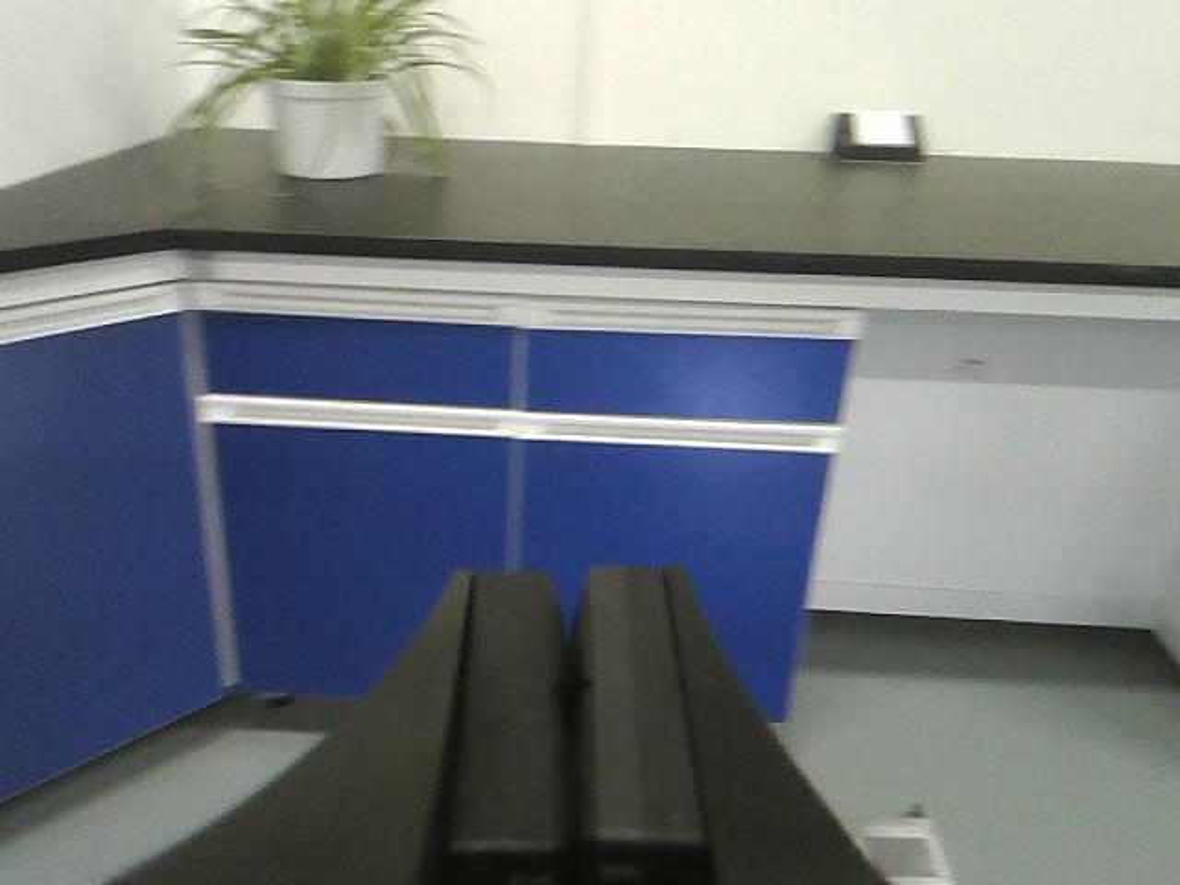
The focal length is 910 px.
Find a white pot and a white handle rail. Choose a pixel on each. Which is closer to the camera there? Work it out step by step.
White pot: pixel (332, 93), depth ≈ 126.2 cm
White handle rail: pixel (519, 424), depth ≈ 111.8 cm
Comparison: 111.8 < 126.2
Answer: white handle rail
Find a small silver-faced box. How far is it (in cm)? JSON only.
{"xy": [876, 133], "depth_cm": 158.0}
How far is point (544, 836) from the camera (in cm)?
7.3
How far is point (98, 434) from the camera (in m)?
1.02
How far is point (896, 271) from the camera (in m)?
0.99
